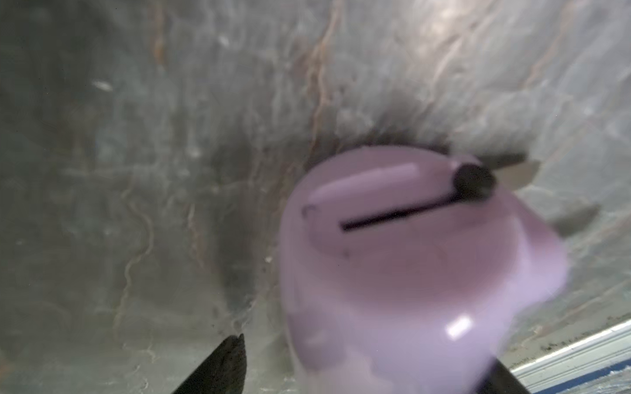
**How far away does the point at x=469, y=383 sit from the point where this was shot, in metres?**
0.06 m

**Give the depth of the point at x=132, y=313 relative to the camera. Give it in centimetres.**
8 cm

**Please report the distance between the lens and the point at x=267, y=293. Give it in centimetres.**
8 cm

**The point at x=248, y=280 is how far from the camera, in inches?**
3 in

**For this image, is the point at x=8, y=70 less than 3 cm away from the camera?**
no

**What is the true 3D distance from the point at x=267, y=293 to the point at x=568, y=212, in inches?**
3 in

